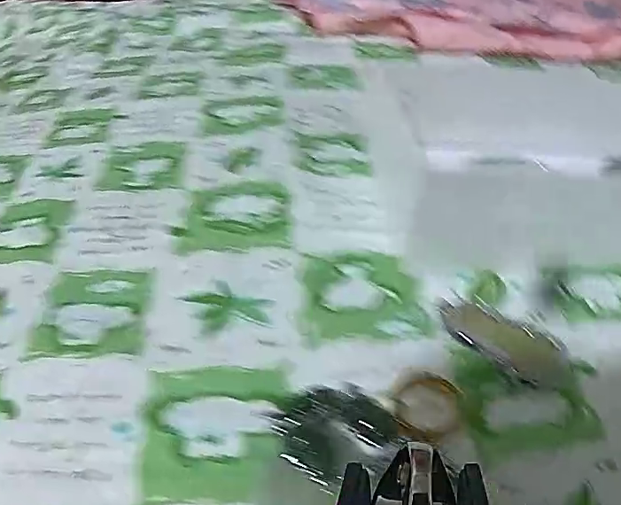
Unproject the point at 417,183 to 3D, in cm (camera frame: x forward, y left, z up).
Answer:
(17.0, -3.3, 2.2)

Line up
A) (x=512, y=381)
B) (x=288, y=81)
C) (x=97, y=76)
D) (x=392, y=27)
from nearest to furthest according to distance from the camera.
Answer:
(x=512, y=381), (x=288, y=81), (x=97, y=76), (x=392, y=27)

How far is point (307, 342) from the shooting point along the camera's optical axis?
0.170m

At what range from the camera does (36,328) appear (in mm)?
175

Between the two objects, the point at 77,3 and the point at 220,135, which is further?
the point at 77,3

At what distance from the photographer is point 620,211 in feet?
0.595

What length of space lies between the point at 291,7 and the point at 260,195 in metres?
0.281

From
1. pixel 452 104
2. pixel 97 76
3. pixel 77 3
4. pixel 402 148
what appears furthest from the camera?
pixel 77 3

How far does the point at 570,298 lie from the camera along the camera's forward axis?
0.186 meters

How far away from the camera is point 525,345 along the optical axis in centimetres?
16.6

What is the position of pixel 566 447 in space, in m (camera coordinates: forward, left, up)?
(0.137, -0.073, -0.055)

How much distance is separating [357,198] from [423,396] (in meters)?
0.101

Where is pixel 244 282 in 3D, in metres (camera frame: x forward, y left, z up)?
(0.190, 0.023, -0.010)

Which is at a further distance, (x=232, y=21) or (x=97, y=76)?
(x=232, y=21)

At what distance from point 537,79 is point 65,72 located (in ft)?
1.056

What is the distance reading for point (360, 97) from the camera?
311mm

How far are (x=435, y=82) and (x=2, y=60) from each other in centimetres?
38.8

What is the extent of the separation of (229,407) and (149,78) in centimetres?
26.3

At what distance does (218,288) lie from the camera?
7.42 inches

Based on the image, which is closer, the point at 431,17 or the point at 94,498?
the point at 94,498

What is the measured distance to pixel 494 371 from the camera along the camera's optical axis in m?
0.160

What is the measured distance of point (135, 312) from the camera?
0.181 meters

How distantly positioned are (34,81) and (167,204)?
0.752 ft
